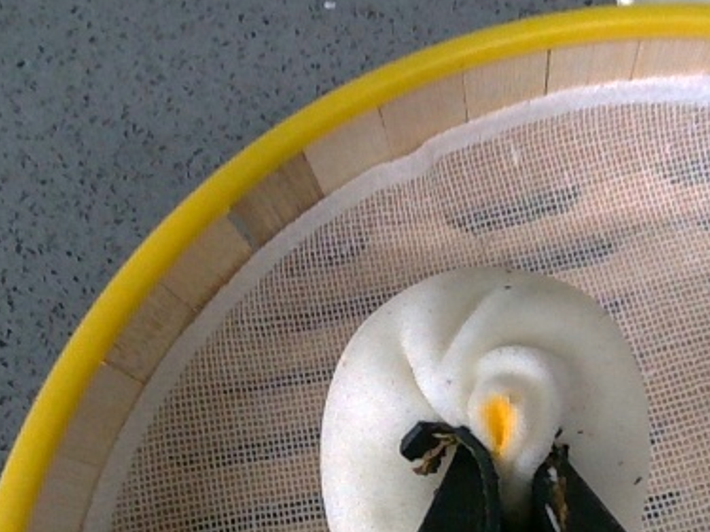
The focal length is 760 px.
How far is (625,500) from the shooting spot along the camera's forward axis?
3.81 inches

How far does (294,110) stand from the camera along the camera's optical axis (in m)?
0.220

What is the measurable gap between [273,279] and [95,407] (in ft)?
0.142

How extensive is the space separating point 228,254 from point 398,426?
0.064 metres

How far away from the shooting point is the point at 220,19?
0.792ft

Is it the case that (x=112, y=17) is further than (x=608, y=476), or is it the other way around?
(x=112, y=17)

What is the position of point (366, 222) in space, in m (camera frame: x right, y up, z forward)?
(0.003, 0.009, 0.162)

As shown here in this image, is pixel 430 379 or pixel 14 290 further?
pixel 14 290

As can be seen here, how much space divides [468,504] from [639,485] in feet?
0.110

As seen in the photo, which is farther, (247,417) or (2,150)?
(2,150)

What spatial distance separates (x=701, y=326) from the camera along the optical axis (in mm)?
148

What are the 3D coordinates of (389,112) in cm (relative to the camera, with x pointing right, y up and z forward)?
(0.7, 2.9, 14.7)

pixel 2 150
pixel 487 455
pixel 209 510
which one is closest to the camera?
pixel 487 455

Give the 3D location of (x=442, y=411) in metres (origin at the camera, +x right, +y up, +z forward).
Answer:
(0.011, -0.018, 0.094)

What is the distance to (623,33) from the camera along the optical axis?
14.2 centimetres

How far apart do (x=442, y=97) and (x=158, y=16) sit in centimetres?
13.4

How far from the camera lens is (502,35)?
0.143m

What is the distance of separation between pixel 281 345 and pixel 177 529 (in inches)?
1.60

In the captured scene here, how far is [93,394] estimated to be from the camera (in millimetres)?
133

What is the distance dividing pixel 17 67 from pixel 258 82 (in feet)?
0.267

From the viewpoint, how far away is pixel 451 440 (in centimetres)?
9.2

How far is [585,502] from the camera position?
0.078 m

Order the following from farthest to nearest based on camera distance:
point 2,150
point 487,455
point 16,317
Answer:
point 2,150
point 16,317
point 487,455
